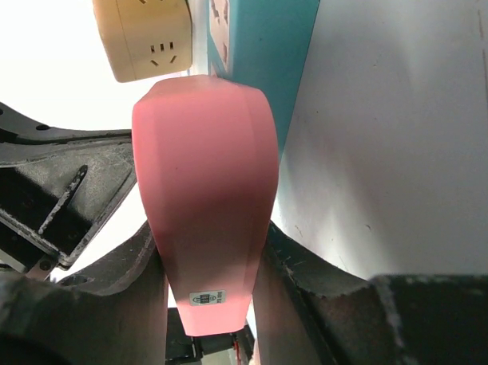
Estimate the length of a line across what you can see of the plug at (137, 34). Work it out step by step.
True span: about 5.6 cm
Opposite edges: (102, 41), (191, 24)
Span in pixels = sqrt((191 - 102)^2 + (41 - 24)^2) = 91 px
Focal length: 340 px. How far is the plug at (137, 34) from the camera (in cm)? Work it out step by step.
Distance = focal length * true span / span in pixels = 340 * 5.6 / 91 = 20.9 cm
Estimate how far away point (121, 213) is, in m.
0.819
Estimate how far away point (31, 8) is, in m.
0.678
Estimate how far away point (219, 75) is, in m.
0.165
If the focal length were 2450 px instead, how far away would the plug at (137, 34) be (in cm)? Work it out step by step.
Distance = focal length * true span / span in pixels = 2450 * 5.6 / 91 = 150.8 cm
